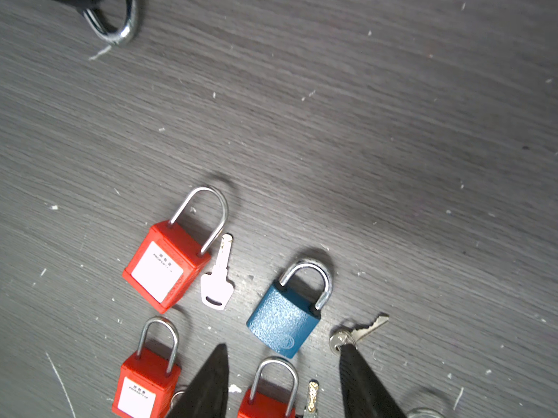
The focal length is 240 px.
Operator: In the camera view, does sliding the blue padlock at (284, 319) toward the red padlock at (168, 262) mean moving it left or right?
Robot: Left
Operator: After a 90-degree clockwise rotation of the image, is the blue padlock at (284, 319) positioned above or below the red padlock at (168, 262)?
Robot: Below
Operator: If the gripper shifted slightly right, as seen from its camera, would its distance to the key at (216, 287) become larger or smaller?
Robot: Larger
